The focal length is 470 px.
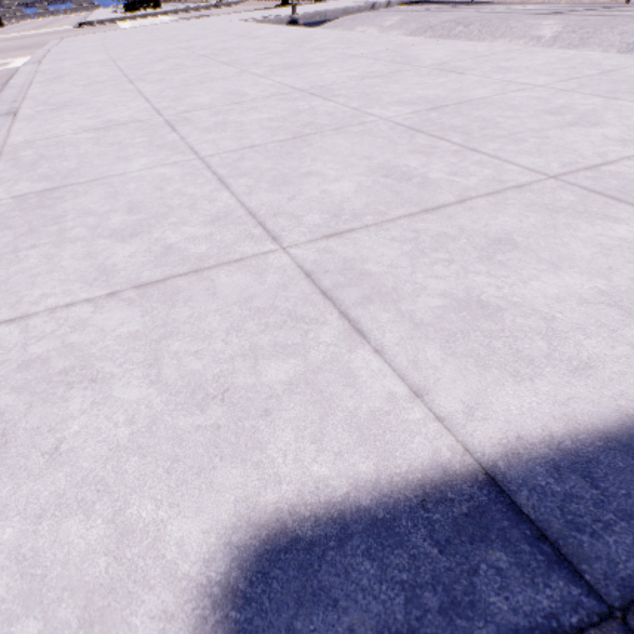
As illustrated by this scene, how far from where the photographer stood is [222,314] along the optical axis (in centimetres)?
144

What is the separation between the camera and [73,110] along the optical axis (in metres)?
4.37

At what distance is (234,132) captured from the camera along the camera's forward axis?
3211 mm

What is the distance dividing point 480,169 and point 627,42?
539 cm

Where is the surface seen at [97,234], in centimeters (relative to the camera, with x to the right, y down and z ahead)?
(-97, -36, 197)

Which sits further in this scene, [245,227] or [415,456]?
[245,227]

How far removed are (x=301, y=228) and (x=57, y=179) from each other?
1705mm

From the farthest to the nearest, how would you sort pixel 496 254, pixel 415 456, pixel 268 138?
pixel 268 138 → pixel 496 254 → pixel 415 456

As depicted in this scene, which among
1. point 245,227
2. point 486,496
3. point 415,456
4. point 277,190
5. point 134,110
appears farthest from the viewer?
point 134,110

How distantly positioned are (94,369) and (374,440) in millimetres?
775

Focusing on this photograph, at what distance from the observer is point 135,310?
1.48 metres

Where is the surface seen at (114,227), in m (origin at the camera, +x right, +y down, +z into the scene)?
(-0.91, -0.40, 2.03)

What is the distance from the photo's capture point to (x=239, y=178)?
8.02 ft

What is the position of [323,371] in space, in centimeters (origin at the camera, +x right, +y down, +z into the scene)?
(1, 14, 122)

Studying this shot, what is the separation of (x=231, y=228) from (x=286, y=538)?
137 centimetres

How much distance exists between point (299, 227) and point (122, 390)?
3.35ft

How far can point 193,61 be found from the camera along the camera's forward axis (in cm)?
659

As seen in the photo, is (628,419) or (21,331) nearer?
(628,419)

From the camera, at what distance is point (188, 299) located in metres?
1.52

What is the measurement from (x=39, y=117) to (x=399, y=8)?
12109mm

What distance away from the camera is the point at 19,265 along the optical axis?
69.8 inches

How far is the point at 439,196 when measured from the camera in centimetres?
209
